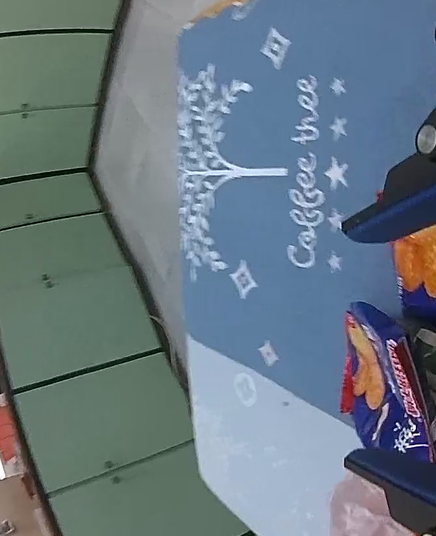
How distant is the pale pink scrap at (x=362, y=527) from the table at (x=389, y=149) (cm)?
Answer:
19.2 centimeters.
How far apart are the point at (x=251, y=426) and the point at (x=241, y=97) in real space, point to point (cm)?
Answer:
29.7 centimeters.
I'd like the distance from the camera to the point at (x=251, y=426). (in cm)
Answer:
36.1 centimeters.
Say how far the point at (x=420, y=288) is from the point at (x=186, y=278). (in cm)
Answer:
28.5 centimeters.
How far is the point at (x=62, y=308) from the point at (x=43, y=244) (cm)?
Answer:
43.5 centimeters.
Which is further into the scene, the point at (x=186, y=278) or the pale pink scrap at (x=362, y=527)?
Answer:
The point at (x=186, y=278).
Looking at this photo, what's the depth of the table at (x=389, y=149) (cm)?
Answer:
20.2 centimeters.
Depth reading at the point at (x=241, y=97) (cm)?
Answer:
30.4 centimeters.
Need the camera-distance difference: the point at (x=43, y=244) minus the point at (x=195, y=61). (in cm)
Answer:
160.2 centimeters.
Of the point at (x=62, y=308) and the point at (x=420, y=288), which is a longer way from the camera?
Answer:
The point at (x=62, y=308).
